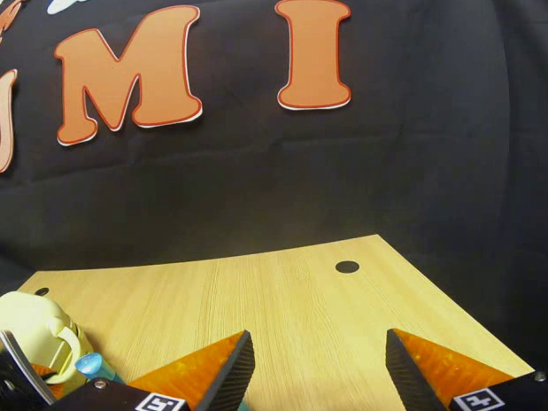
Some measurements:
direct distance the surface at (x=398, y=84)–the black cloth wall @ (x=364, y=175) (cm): 27.7
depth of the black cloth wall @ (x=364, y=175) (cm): 65.9
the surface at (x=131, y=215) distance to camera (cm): 62.3
